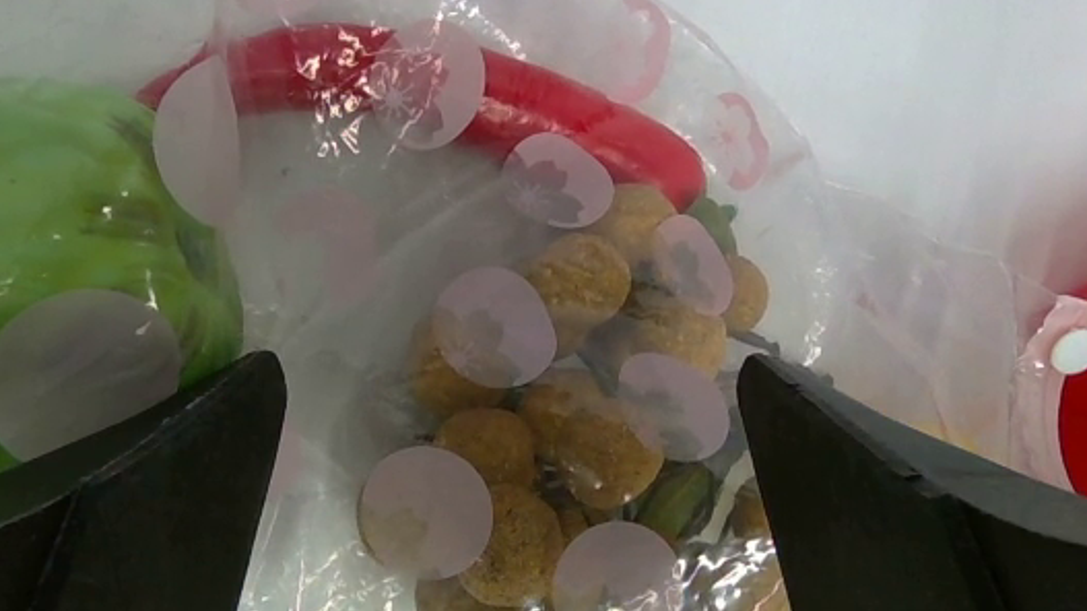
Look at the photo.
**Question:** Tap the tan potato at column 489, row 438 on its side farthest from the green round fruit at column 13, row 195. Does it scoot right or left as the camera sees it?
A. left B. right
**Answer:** A

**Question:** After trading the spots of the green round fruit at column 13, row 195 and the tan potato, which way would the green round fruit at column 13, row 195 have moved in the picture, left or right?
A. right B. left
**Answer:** A

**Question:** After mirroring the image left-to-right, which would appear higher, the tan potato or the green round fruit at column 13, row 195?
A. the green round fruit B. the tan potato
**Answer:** A

